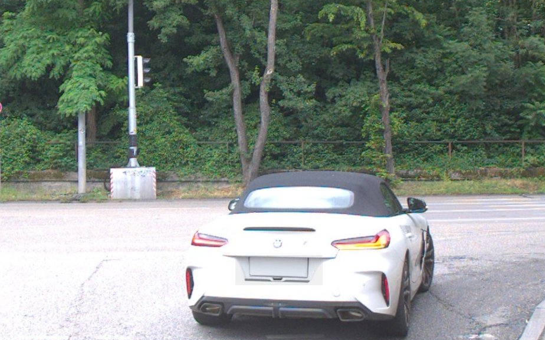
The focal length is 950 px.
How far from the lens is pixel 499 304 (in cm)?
977

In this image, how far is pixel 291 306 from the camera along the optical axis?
23.8ft

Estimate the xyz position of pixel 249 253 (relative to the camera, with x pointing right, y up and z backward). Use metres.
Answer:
(-0.18, -0.62, -7.41)

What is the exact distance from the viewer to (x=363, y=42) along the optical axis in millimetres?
31638

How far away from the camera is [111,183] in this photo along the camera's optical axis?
3100 centimetres

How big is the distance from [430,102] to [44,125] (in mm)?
13250

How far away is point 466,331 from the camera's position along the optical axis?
8.42 m

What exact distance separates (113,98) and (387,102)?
9.32 m

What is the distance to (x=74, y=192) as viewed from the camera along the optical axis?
99.8ft

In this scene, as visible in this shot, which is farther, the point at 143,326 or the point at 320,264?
the point at 143,326

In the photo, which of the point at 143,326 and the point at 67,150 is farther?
the point at 67,150

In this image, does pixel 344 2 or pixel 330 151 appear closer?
pixel 330 151

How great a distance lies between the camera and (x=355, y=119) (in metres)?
32.3

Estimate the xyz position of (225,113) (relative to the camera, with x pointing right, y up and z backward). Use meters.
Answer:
(-1.65, 1.90, -33.35)

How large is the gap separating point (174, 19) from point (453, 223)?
45.7 ft

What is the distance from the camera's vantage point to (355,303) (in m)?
7.26

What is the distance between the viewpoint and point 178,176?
31.2 m

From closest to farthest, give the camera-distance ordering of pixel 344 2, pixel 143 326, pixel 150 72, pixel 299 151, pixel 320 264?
pixel 320 264 < pixel 143 326 < pixel 150 72 < pixel 299 151 < pixel 344 2

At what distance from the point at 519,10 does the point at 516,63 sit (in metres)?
2.72

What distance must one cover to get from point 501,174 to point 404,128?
3.48m

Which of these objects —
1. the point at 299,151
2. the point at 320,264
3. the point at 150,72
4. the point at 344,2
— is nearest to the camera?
the point at 320,264

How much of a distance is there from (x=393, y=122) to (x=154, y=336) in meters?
23.9

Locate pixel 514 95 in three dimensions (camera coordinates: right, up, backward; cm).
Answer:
(818, 242, -3312)
